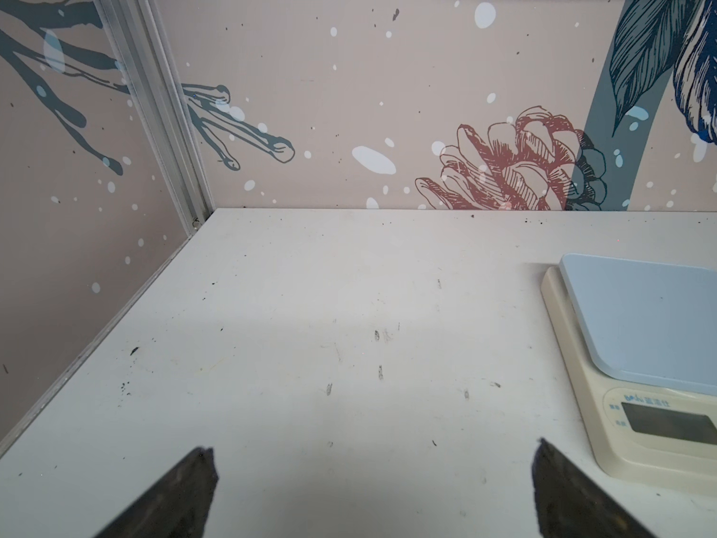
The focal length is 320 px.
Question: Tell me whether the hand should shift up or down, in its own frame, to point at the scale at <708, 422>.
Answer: Down.

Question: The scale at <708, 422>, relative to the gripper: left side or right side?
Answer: Right.

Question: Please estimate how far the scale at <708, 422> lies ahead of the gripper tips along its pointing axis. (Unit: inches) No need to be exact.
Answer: About 3 inches.

